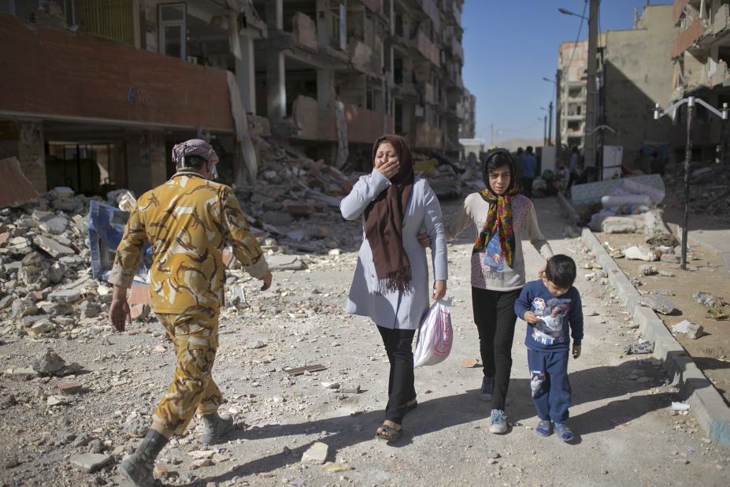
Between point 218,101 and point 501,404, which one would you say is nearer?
point 501,404

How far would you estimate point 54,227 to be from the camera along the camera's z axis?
8.41m

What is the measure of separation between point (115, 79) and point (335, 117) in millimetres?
12156

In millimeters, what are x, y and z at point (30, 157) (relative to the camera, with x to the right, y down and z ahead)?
(-5459, -1407, 9891)

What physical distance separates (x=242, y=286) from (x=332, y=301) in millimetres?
1245

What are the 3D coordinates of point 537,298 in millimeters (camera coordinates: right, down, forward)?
(945, 300, 3322)

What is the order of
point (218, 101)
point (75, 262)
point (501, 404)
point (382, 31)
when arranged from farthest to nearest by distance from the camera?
point (382, 31) → point (218, 101) → point (75, 262) → point (501, 404)

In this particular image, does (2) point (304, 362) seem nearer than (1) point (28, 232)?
Yes

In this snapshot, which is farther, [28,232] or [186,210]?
[28,232]

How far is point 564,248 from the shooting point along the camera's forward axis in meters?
10.7

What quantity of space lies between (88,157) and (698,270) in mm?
19497

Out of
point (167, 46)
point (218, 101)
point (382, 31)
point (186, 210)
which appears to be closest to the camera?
point (186, 210)

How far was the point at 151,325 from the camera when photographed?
6004 mm

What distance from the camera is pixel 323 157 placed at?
23.5 metres

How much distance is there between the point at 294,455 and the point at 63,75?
8.58 meters

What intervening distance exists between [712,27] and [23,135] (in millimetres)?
24296

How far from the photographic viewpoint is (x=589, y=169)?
1933 centimetres

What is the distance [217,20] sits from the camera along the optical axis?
16062 mm

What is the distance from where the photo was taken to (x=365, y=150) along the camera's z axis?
1132 inches

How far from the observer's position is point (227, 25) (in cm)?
1620

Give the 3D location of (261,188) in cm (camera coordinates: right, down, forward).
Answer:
(-252, -133, 1471)

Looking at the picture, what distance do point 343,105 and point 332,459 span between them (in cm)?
2082

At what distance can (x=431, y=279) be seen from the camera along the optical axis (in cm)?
838
